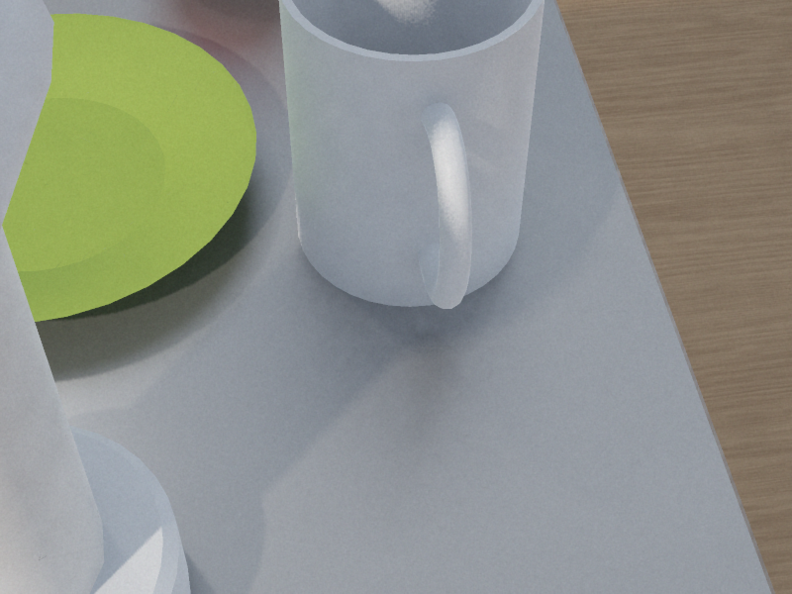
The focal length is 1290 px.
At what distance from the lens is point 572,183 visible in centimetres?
50.6

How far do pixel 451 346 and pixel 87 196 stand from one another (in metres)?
0.154

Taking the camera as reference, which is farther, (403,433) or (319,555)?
(403,433)

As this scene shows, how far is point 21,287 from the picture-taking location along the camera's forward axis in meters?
0.287

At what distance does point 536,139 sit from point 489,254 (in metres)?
0.081

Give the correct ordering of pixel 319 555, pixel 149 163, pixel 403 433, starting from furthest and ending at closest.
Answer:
pixel 149 163 → pixel 403 433 → pixel 319 555

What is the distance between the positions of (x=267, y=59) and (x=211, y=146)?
0.229 ft

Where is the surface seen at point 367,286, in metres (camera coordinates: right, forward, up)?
(-0.010, 0.461, 0.004)

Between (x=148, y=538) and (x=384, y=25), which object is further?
(x=384, y=25)

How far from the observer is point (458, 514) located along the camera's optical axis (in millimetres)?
411

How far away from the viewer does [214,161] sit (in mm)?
495

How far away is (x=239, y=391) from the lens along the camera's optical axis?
0.441 metres

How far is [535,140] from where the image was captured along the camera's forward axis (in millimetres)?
522

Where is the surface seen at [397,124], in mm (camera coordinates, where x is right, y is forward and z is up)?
(0, 398, 53)

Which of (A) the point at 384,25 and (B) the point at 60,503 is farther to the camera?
(A) the point at 384,25

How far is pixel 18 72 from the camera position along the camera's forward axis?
0.815 feet

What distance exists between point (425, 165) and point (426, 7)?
0.081m

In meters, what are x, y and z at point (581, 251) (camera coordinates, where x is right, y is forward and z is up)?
(0.069, 0.483, 0.017)

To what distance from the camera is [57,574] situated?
0.334 meters

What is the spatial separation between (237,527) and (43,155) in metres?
0.186

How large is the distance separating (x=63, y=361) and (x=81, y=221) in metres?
0.063

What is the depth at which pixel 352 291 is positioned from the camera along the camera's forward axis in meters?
0.467

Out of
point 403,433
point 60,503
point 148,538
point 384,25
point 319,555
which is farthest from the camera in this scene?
point 384,25
